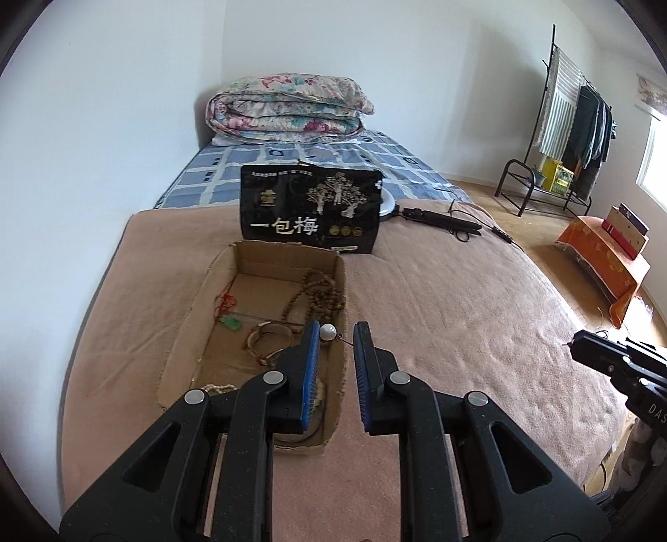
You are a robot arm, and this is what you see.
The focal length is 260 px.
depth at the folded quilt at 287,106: 95 centimetres
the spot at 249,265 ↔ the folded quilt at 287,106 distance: 89 centimetres
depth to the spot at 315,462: 20 centimetres
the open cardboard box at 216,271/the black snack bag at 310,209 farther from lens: the black snack bag
